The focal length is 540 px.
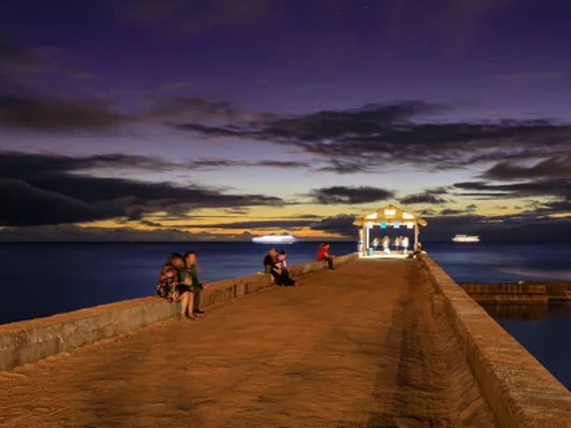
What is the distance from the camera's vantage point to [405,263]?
34.3 meters

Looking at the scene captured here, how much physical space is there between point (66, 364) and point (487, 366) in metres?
5.03

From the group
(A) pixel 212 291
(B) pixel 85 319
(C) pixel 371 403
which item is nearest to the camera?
(C) pixel 371 403

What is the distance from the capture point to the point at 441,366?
7.04 m

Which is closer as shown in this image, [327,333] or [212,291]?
[327,333]

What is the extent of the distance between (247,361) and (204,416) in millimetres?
2243

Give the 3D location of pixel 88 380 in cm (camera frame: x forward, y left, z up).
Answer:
(605, 222, -187)

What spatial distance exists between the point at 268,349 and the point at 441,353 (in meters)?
2.53

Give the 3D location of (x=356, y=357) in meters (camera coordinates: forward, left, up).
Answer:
(7.32, -0.97, -1.96)

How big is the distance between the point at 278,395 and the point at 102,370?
239cm

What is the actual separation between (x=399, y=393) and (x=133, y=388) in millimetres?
2806

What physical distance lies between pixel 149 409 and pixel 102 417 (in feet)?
1.37

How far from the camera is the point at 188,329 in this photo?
9603 mm

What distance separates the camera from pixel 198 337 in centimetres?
877

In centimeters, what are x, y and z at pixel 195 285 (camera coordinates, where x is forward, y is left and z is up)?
(1140, 190, -151)

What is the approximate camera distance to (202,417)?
470cm

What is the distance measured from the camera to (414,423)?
4.77 meters

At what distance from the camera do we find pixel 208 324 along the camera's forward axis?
10227 millimetres

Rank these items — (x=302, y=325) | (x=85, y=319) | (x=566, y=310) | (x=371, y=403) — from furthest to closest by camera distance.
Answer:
(x=566, y=310) > (x=302, y=325) > (x=85, y=319) > (x=371, y=403)

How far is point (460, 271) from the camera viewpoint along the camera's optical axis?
73.2 metres

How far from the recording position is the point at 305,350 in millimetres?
7697

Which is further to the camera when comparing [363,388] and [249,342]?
[249,342]
